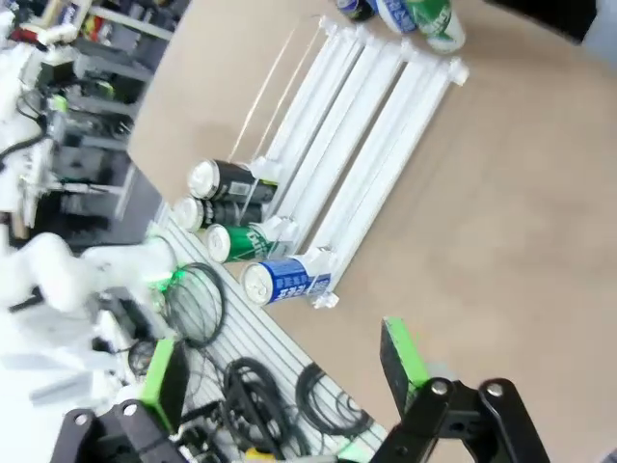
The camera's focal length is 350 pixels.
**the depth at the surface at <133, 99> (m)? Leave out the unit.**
2.209

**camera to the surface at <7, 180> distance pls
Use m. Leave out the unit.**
1.617

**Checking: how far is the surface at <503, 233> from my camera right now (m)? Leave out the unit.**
0.376

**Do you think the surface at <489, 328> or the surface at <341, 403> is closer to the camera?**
surface at <489, 328>

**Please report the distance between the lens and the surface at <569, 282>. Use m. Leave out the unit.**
0.329

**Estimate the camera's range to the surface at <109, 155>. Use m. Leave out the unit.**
2.842

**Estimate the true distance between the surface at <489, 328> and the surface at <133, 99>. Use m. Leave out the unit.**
2.618

